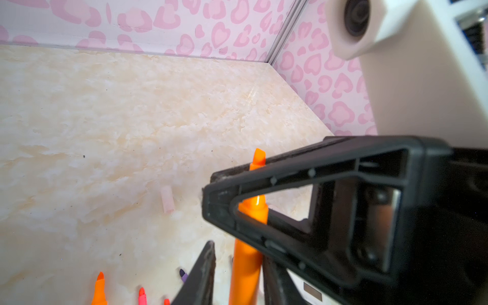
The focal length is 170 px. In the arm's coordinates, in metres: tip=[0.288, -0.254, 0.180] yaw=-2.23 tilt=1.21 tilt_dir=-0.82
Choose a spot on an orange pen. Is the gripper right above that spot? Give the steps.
Orange pen: pixel (248, 257)
Going straight down, the gripper lands at: (236, 251)
Error right in the picture ≈ 0.002 m
Error up in the picture ≈ -0.005 m
Picture right, in the arm's axes = (cos(yaw), sin(yaw)) = (cos(-2.23), sin(-2.23)) = (-0.612, -0.790)
Picture up, in the arm's axes = (-sin(yaw), cos(yaw)) = (0.790, -0.612)
Move = error right × picture right + error up × picture up = 0.002 × (-0.612, -0.790) + (-0.005) × (0.790, -0.612) = (-0.005, 0.001) m
New position = tip + move = (0.288, -0.254) + (-0.005, 0.001) = (0.283, -0.253) m
Length of the move = √((-0.005)² + 0.001²) = 0.005 m
Lined up (within 0.02 m)? 0.005 < 0.02, so yes
